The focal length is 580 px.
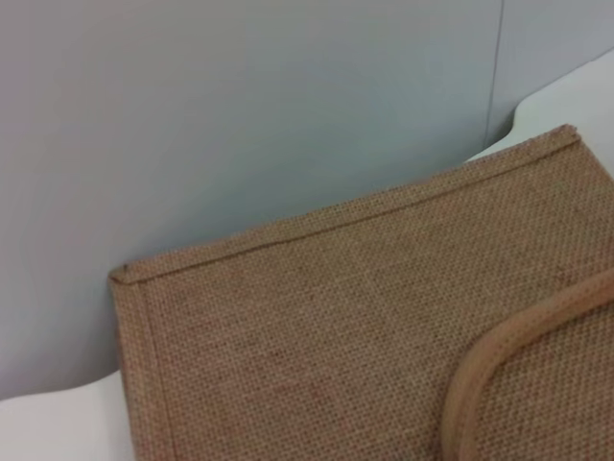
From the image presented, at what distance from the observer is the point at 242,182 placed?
313 mm

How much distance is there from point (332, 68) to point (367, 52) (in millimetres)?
26

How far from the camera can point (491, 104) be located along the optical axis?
429mm

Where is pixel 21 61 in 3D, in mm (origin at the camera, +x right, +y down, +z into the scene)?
(-102, -63, 217)

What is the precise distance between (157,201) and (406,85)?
17.2 centimetres

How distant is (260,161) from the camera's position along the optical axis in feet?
1.031

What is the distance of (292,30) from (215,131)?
6.2 cm

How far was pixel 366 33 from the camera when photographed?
320 millimetres

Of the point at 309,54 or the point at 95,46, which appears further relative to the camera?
the point at 309,54

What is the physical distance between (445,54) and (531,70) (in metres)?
0.109

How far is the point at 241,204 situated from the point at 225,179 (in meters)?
0.020

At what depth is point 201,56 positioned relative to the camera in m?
0.262

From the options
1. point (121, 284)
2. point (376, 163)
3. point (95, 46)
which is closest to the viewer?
point (95, 46)

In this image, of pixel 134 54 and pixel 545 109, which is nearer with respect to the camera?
pixel 134 54

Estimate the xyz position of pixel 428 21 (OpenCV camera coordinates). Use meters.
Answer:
(0.075, -0.125, 0.347)

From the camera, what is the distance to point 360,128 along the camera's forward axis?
0.353 meters

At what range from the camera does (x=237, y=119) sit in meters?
0.291

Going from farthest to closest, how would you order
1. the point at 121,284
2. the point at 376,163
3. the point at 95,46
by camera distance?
the point at 376,163
the point at 121,284
the point at 95,46

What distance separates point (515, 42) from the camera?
412 millimetres

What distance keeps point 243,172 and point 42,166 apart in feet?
0.336

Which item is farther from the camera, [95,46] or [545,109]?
[545,109]

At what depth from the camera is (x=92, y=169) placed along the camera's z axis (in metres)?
0.255

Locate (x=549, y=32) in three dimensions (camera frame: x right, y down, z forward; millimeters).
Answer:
(182, -147, 433)
